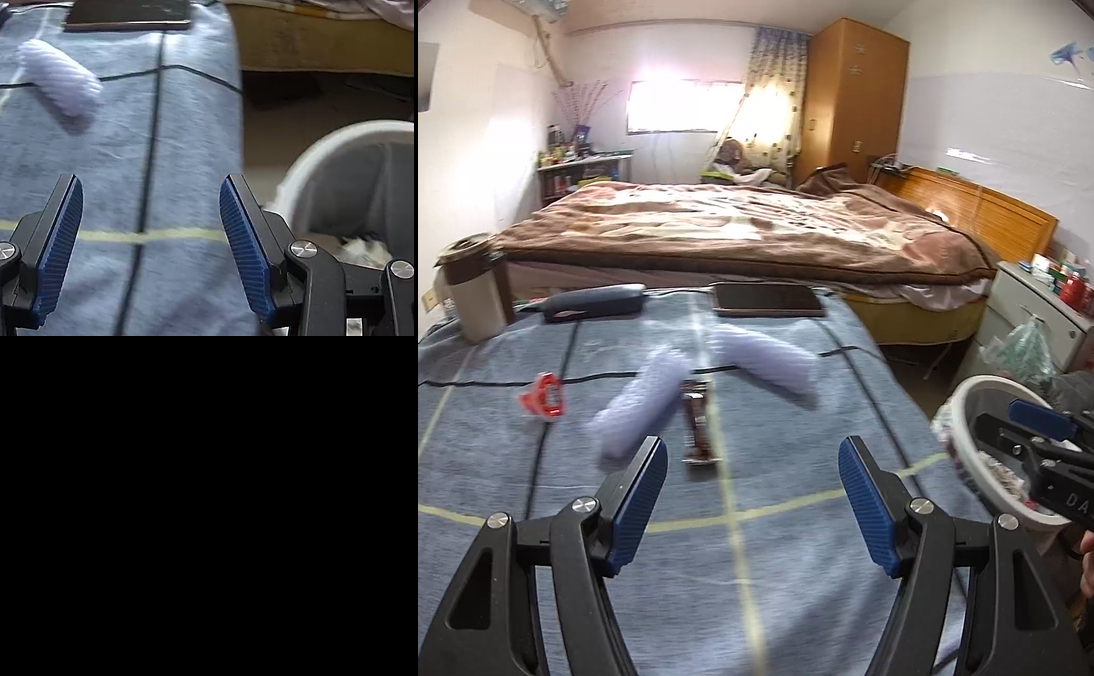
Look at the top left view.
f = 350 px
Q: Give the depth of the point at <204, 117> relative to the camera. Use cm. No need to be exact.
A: 27 cm
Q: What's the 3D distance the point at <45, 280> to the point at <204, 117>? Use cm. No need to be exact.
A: 21 cm
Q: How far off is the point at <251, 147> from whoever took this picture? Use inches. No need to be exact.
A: 37 in
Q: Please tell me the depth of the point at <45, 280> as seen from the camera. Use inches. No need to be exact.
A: 3 in
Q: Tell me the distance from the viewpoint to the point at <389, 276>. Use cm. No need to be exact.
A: 8 cm
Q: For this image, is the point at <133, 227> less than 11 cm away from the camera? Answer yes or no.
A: no
